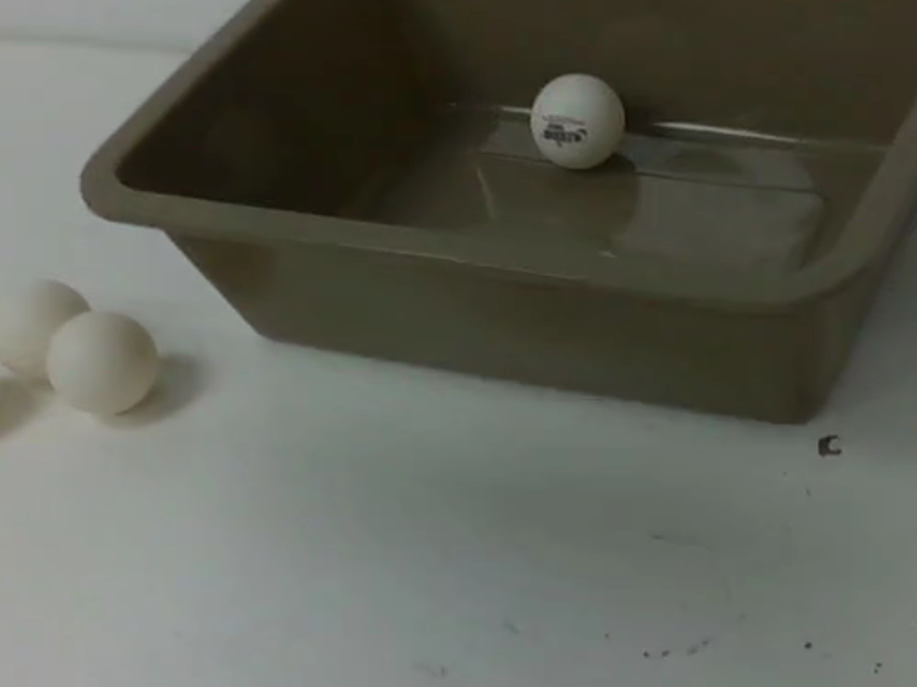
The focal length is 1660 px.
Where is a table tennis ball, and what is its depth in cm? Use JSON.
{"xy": [579, 111], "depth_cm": 69.7}
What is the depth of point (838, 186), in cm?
68.7
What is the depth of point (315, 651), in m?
0.551
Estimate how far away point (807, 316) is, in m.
0.521
